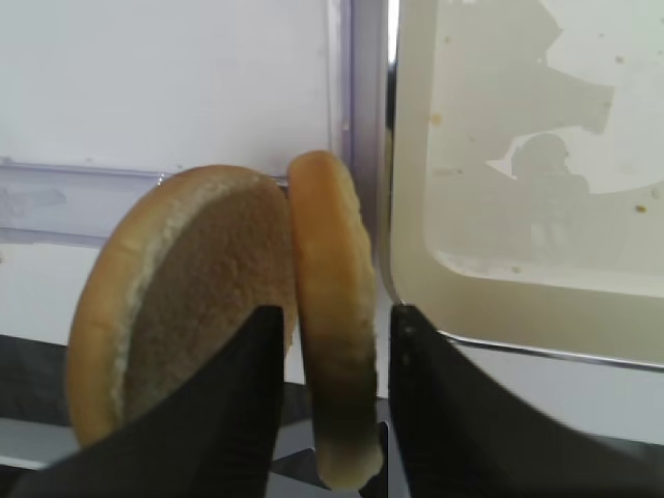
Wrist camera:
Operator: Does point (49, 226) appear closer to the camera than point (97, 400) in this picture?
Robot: No.
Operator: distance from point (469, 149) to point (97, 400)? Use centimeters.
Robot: Best guess: 12.2 cm.
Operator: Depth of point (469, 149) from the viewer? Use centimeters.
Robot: The depth is 15.9 cm.
